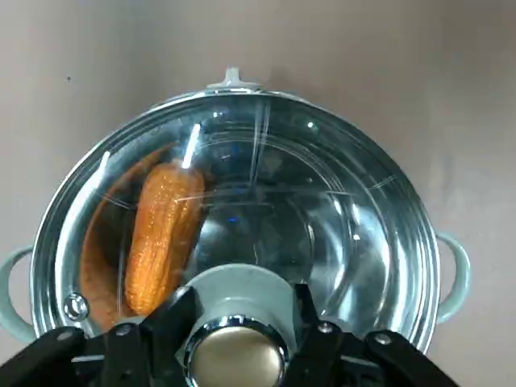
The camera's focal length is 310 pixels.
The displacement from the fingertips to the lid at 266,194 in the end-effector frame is twelve millimetres to the right, thirty-eight millimetres up and one hundred twenty-three millimetres forward.
